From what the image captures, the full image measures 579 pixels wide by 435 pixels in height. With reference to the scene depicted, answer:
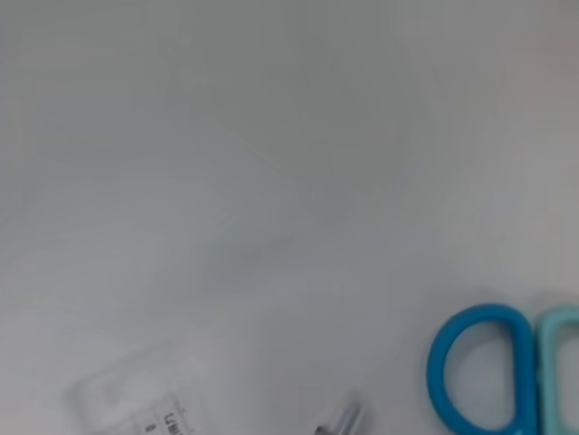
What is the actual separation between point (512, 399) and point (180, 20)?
5.39 inches

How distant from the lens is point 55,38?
0.731ft

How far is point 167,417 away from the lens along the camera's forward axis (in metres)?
0.20

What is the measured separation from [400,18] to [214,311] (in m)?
0.10

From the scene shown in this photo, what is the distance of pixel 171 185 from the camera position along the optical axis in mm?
215

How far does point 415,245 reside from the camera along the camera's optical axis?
211 millimetres

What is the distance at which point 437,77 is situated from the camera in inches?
8.61

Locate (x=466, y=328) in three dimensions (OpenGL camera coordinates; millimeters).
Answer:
(46, -28, -203)

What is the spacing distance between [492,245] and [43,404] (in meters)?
0.12

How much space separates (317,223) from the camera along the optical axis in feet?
0.70

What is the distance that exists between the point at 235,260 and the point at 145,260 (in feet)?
0.08

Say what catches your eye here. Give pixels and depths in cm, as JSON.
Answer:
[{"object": "blue scissors", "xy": [538, 382], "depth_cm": 20.2}]

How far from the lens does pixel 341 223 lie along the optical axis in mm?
213

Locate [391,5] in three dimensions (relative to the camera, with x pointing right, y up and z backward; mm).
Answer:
(29, 61, -222)

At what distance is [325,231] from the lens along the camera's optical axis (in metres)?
0.21
